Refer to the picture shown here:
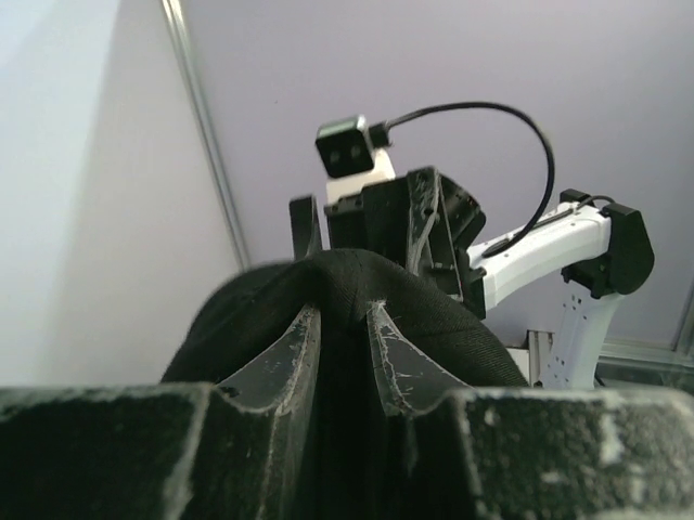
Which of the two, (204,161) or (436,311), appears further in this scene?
(204,161)

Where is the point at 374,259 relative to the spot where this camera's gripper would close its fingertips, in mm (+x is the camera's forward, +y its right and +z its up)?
(4, 11, 19)

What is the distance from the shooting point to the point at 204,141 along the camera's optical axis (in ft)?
3.210

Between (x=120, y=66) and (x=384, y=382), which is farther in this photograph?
(x=120, y=66)

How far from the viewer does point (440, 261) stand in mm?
278

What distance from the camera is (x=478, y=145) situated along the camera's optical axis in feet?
2.670

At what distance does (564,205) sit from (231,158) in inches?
29.91

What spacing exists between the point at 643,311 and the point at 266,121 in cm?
90.3

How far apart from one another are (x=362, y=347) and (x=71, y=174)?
0.743 metres

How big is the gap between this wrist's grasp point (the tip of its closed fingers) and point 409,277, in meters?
0.027

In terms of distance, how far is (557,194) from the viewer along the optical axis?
813mm

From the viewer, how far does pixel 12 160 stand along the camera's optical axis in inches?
23.68

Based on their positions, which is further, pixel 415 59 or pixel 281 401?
pixel 415 59

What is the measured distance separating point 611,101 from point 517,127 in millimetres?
151

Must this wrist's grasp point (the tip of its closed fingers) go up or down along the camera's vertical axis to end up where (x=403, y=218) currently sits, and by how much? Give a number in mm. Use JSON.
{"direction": "up", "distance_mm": 50}

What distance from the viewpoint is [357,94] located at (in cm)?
84.3

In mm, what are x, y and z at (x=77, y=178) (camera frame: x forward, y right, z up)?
(694, -453, 137)

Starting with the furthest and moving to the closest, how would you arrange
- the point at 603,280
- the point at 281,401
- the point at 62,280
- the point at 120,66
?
the point at 120,66 > the point at 62,280 > the point at 603,280 > the point at 281,401

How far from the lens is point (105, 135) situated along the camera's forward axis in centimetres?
73.9

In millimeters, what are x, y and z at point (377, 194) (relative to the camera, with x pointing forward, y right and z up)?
(322, 21, 51)

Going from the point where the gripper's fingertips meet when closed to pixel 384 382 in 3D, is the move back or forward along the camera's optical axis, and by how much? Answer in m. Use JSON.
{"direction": "back", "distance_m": 0.070}

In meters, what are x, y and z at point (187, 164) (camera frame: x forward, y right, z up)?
(0.934, -0.362, 0.215)

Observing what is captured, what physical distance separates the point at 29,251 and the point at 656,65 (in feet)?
3.339

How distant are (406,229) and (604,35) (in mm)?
614

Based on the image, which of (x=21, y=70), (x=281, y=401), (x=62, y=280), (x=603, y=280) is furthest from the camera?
(x=62, y=280)

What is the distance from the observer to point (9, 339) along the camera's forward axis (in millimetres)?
610

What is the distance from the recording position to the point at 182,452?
0.031 meters
